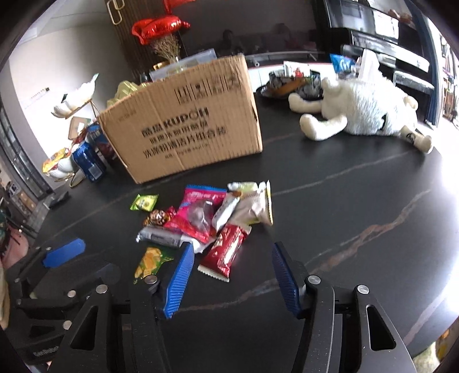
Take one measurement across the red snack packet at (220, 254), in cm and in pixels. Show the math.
Real size ≈ 5.7 cm
Edge pixels: (212, 276), (234, 224)
Size in the image = √((234 − 212)² + (276 − 224)²) = 56 px
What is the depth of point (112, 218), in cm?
25.9
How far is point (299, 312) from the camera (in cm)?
6.1
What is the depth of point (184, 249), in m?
0.105
